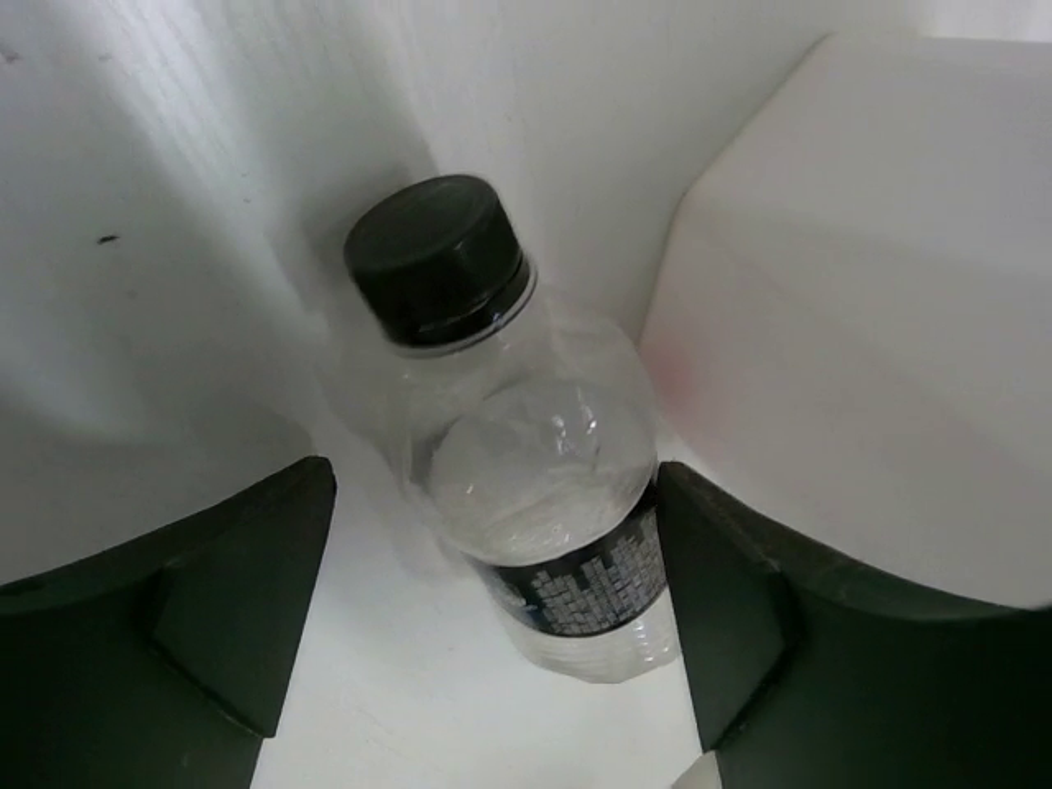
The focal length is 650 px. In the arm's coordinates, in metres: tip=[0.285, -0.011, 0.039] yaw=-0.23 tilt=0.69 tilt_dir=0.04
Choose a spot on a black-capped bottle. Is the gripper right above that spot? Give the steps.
Black-capped bottle: at (543, 479)
Going straight down, the gripper lands at: (490, 473)
Error right in the picture ~ 0.001 m
Error up in the picture ~ 0.013 m
Picture right, in the arm's axes = (cos(yaw), sin(yaw)) = (cos(-0.23), sin(-0.23)) = (0.974, -0.228)
Picture up, in the arm's axes = (-sin(yaw), cos(yaw)) = (0.228, 0.974)
Move = error right * picture right + error up * picture up = 0.001 * (0.974, -0.228) + 0.013 * (0.228, 0.974) = (0.004, 0.012) m
Target = tip + move = (0.285, -0.011) + (0.004, 0.012) = (0.289, 0.001) m
Distance to move = sqrt(0.004**2 + 0.012**2) = 0.013 m
Lined up (within 0.02 m)? 0.013 < 0.02, so yes
